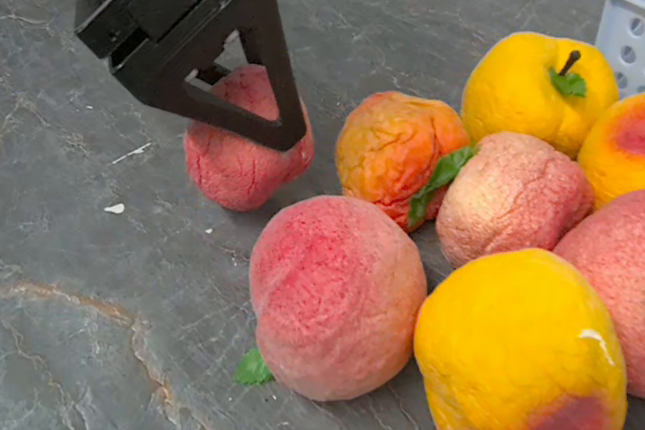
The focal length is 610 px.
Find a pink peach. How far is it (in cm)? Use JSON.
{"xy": [334, 271], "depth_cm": 20.4}
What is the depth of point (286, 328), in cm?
20.9
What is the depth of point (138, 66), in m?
0.22
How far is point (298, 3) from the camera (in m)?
0.49
